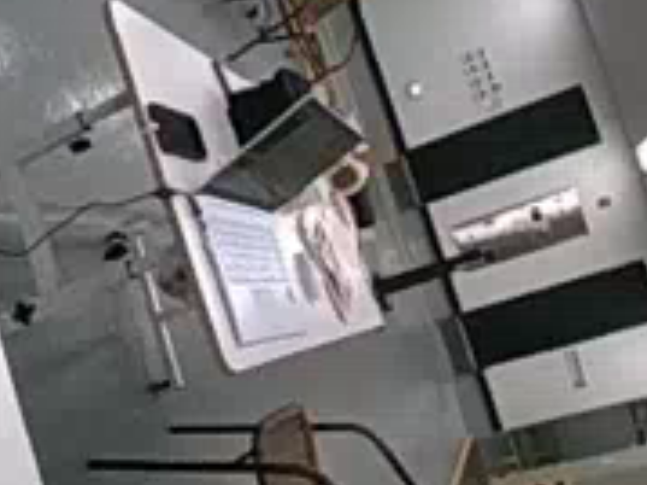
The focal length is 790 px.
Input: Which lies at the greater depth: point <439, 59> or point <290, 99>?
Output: Point <439, 59>, by depth.
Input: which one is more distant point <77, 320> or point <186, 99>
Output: Looks like point <77, 320>.
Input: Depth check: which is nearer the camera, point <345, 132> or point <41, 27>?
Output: Point <345, 132> sits closer.
